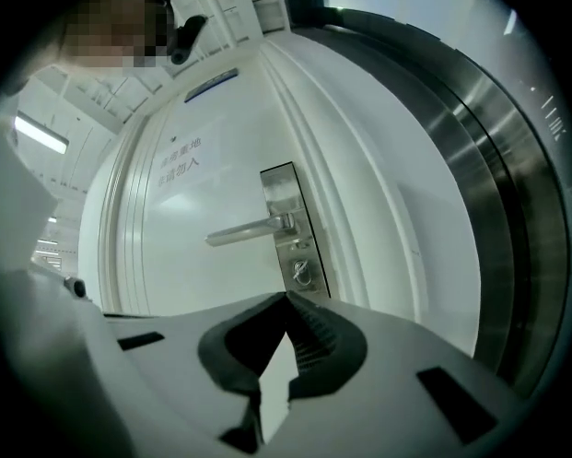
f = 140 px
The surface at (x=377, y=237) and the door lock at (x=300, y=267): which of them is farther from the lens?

The door lock at (x=300, y=267).

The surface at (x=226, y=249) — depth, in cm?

Approx. 25.9 cm.

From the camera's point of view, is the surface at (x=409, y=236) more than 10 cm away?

Yep.

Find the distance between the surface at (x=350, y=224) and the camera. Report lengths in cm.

Approx. 18.7 cm.

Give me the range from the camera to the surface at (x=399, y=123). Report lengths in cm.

Approx. 20.5 cm.

